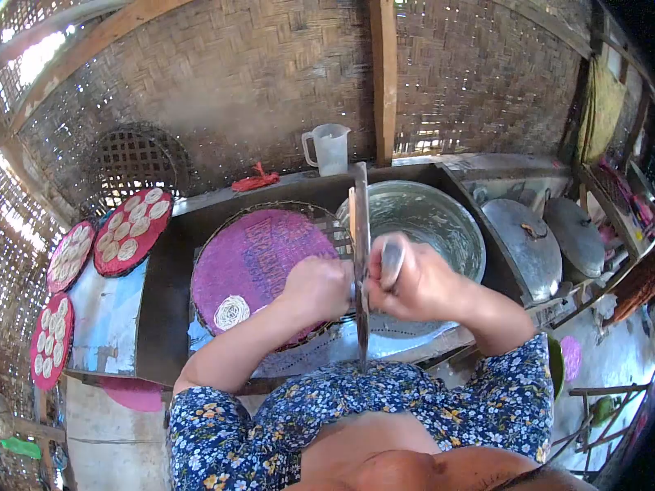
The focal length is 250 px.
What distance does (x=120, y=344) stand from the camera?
0.406 meters

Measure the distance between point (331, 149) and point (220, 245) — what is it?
461 mm

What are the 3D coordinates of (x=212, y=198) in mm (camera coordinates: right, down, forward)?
(-438, -183, 881)

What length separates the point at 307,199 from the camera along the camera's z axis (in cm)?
88.4

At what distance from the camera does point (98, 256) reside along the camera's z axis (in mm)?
554

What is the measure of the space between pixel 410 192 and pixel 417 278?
59.7cm

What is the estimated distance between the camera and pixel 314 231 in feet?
1.956

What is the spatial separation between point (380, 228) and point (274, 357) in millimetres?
550

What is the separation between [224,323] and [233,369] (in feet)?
0.702

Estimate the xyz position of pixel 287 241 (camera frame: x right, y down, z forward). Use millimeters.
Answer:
(-93, -10, 584)

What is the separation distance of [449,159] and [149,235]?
112.2 cm

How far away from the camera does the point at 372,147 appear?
873mm

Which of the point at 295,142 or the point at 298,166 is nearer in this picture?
the point at 295,142

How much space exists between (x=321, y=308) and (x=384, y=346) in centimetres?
41.4

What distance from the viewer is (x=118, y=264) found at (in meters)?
0.524

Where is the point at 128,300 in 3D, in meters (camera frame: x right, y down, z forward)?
(-0.496, 0.141, 0.474)

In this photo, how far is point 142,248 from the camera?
0.552m

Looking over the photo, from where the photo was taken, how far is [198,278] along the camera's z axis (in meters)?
0.537

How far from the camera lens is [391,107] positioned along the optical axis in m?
0.649
